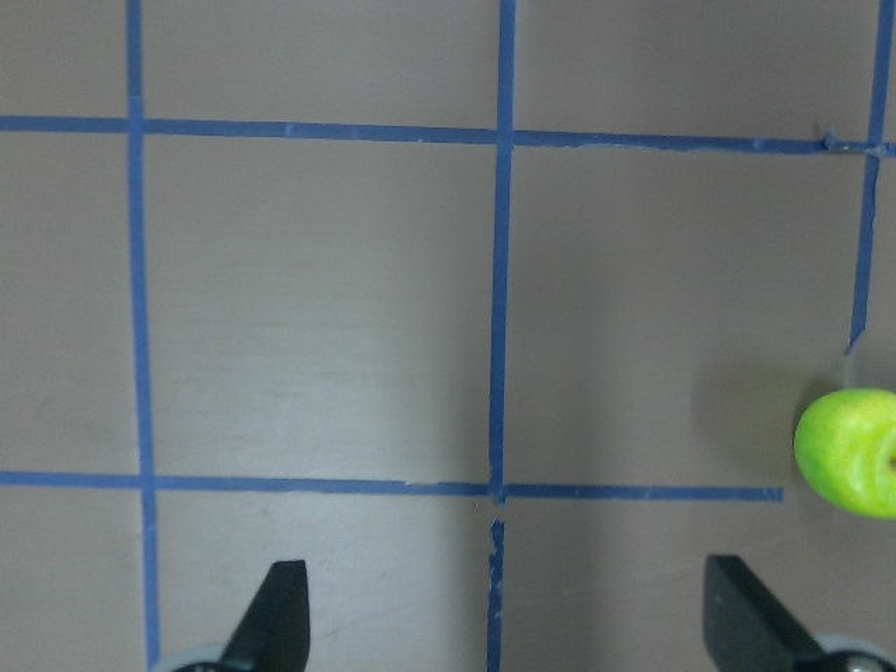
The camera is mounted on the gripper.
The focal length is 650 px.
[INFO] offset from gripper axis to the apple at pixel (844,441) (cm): right by 22, down by 3
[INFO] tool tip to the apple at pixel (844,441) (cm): 32
